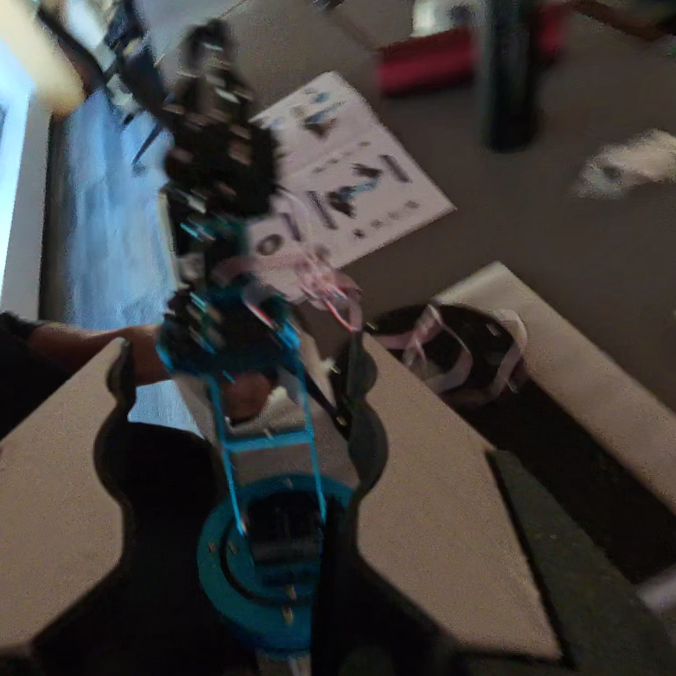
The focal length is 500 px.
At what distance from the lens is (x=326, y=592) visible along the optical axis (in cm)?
27.9

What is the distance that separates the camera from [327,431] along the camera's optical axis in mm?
441

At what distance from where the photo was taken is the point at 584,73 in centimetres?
63.3

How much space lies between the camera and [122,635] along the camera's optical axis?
0.324 meters

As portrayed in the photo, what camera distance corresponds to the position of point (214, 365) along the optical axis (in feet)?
0.763

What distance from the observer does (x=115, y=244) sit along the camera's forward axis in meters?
2.807

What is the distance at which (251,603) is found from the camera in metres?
0.279

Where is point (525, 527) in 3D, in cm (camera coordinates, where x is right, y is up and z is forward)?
(2.7, -3.0, 8.0)

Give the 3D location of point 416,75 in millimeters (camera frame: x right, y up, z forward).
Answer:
(82, 316, 684)

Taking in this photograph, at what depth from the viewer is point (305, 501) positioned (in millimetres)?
319

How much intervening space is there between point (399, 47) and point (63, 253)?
2.926 metres

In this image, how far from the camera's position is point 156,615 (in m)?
0.347

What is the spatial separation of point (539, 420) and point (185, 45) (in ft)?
1.086

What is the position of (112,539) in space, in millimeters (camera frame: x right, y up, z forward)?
(-34, -30, 66)
